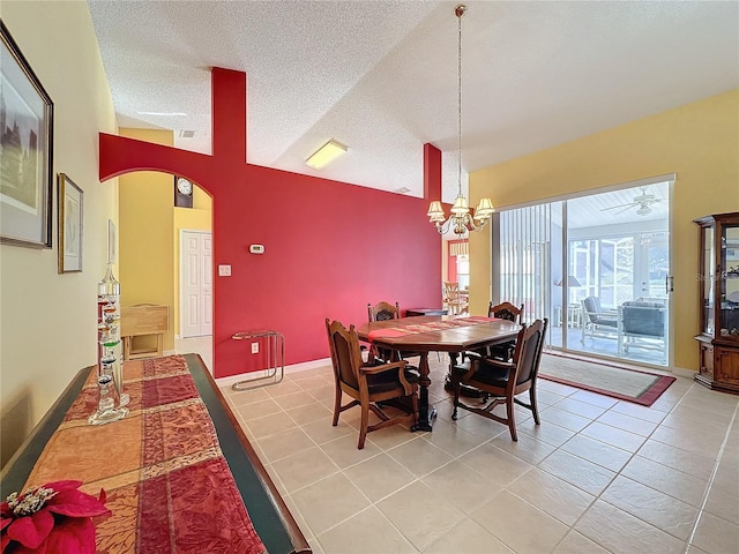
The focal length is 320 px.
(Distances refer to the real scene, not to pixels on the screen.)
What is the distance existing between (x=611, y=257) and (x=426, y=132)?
3354mm

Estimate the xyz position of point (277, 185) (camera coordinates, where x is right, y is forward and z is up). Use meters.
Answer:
(-1.12, 3.85, 1.12)

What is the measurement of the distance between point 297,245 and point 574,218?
166 inches

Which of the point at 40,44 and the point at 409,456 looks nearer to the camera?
the point at 40,44

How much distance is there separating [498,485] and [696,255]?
3830 millimetres

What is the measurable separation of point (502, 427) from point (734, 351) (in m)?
2.73

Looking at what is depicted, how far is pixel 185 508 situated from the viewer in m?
0.73

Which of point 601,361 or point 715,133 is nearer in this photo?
point 715,133

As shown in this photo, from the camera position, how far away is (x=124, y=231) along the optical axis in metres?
4.54

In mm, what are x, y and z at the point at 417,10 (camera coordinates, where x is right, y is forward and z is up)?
(390, 2576, 2166)

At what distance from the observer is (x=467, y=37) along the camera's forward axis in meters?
2.83

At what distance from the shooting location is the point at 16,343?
1.16 m

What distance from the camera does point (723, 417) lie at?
2.68m

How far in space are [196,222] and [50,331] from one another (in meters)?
5.37

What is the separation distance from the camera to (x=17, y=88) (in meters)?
1.10

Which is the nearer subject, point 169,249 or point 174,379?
point 174,379

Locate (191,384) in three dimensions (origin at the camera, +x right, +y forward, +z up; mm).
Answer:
(-886, 1573, -536)

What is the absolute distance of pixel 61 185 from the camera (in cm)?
167

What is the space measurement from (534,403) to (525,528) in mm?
1187

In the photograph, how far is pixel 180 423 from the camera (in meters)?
1.17

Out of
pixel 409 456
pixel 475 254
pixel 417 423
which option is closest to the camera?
pixel 409 456

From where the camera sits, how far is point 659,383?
350 centimetres

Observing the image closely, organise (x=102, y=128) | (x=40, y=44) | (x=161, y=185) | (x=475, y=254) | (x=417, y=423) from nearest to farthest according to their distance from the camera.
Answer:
(x=40, y=44), (x=417, y=423), (x=102, y=128), (x=161, y=185), (x=475, y=254)
